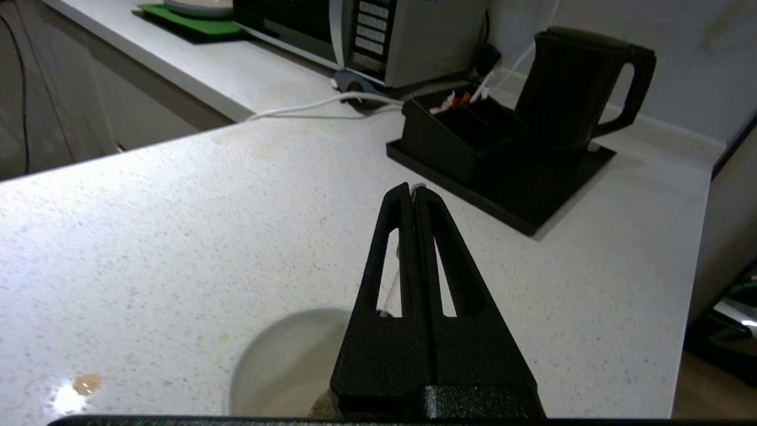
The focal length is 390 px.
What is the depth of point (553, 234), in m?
0.478
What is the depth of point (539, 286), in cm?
39.9
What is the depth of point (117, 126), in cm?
115.4
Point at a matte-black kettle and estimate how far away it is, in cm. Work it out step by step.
Location: (582, 57)
Edge pixels: (568, 151), (599, 34)
Apparent span = sqrt((599 - 568)**2 + (151 - 34)**2) = 121 px
Actual span ~ 17.2 cm
Distance = focal length * actual span / apparent span = 390 * 17.2 / 121 = 55.4 cm
